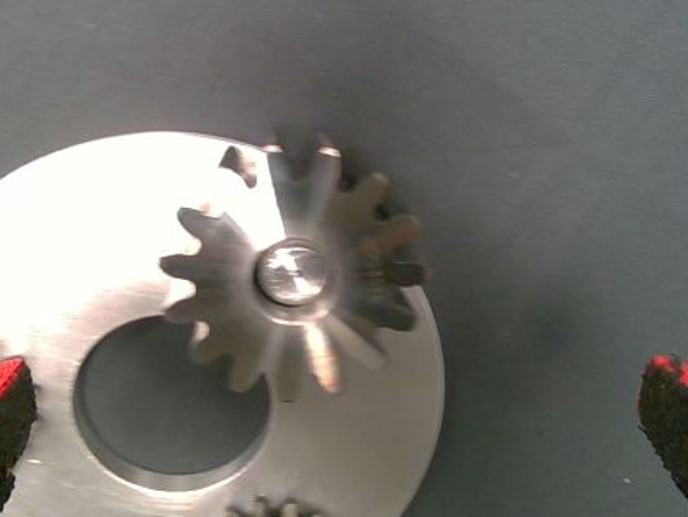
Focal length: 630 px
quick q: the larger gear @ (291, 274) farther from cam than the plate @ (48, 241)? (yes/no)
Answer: No.
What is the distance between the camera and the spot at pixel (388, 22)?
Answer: 5.4 inches.
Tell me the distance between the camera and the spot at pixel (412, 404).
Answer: 6.6 inches.
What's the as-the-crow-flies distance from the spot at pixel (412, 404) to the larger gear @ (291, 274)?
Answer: 2.7 inches.
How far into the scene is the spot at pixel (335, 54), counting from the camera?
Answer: 5.5 inches.
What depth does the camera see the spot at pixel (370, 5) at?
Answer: 5.4 inches.
